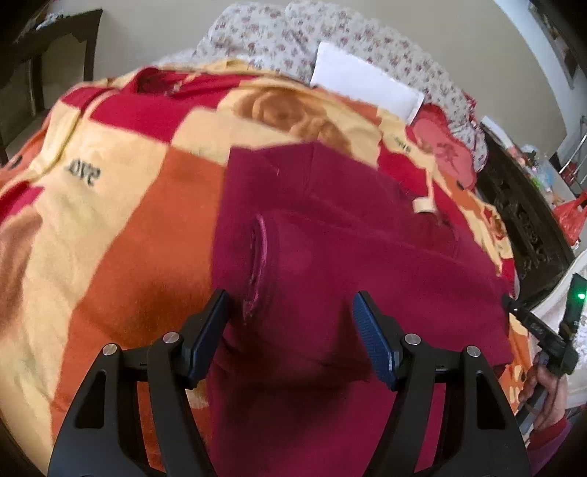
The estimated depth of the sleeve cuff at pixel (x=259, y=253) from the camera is 12.3 cm.
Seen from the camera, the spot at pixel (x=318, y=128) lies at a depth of 28.1 cm.
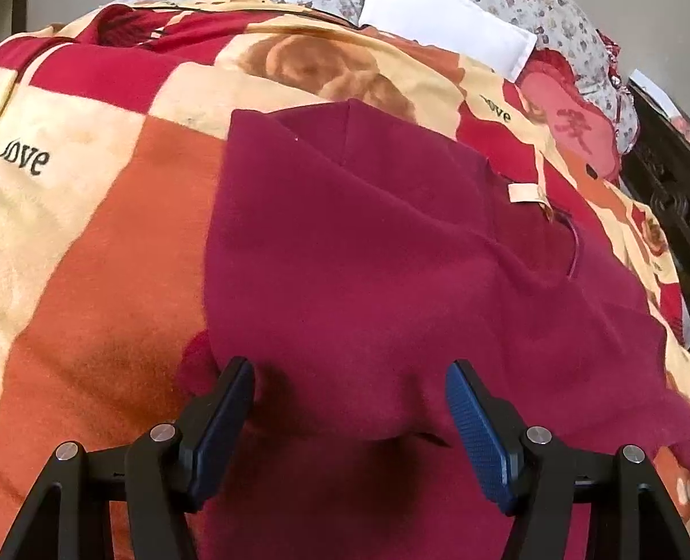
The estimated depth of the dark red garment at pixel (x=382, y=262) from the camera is 16.3 cm.
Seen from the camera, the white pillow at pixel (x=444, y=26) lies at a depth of 57.8 cm.
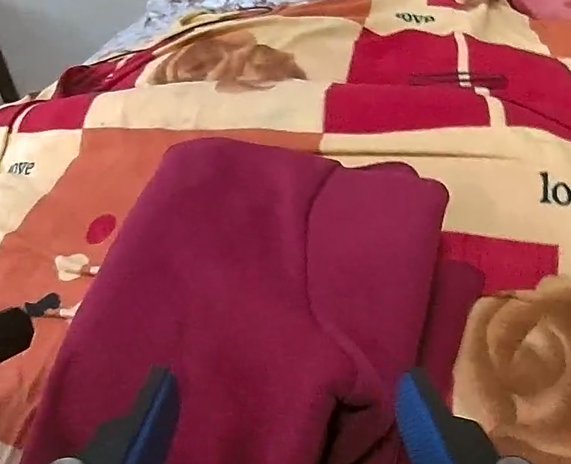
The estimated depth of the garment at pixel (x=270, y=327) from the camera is 19.8 cm.
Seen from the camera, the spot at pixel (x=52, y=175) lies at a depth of 43.5 cm.
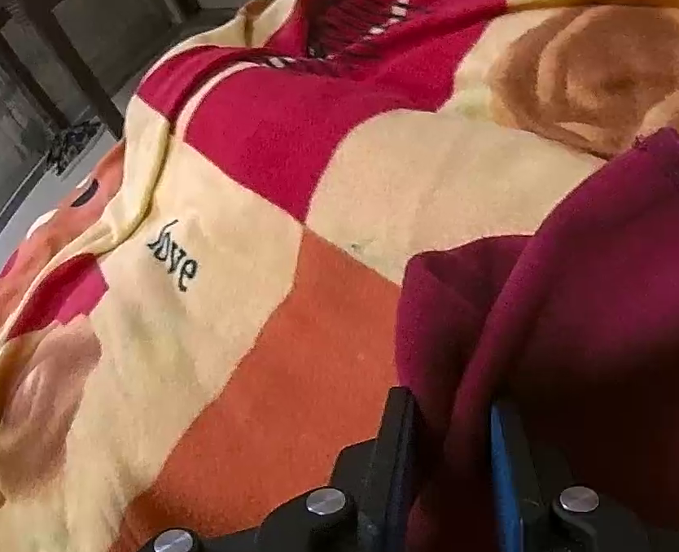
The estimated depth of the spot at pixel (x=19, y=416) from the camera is 24.1 cm.
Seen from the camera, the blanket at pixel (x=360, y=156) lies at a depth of 19.5 cm.
